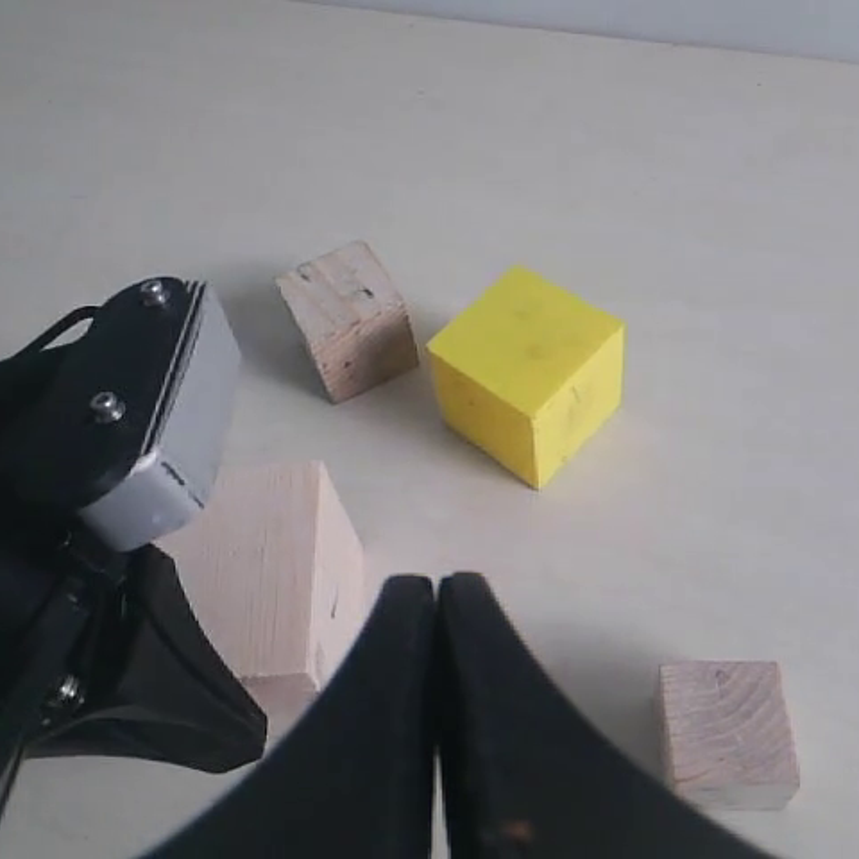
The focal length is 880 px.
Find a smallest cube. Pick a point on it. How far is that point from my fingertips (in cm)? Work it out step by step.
Where the fingertips would meet: at (435, 641), depth ~ 12.0 cm
Smallest cube: at (727, 734), depth ~ 28.6 cm
Forward = object depth - fingertip depth = 28.6 - 12.0 = 16.6 cm
Right of the fingertips ~ 9.6 cm
Down from the fingertips ~ 7.6 cm
Straight-line distance = sqrt(forward**2 + right**2 + down**2) = sqrt(16.6**2 + 9.6**2 + 7.6**2) = 20.6 cm
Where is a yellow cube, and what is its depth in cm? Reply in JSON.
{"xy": [528, 362], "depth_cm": 36.1}
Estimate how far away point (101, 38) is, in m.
0.68
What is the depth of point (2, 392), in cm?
21.6
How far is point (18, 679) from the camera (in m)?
0.19
